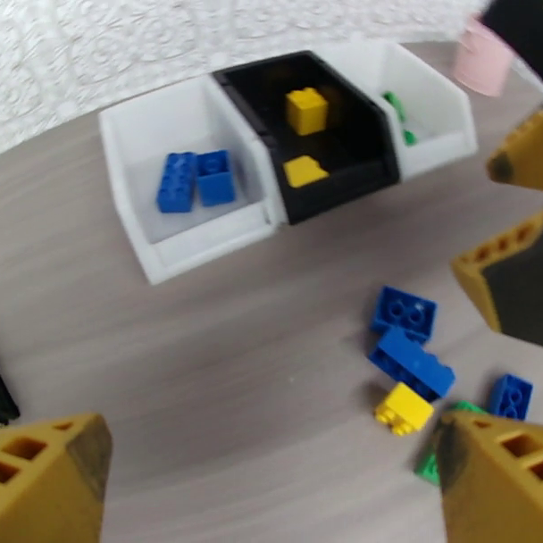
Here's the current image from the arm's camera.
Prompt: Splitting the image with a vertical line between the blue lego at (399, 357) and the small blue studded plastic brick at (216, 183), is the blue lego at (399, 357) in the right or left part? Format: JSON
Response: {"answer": "right"}

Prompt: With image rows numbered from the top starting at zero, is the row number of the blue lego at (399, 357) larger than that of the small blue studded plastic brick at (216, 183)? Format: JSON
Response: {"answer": "yes"}

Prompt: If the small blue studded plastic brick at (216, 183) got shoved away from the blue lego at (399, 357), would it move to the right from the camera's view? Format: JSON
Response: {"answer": "no"}

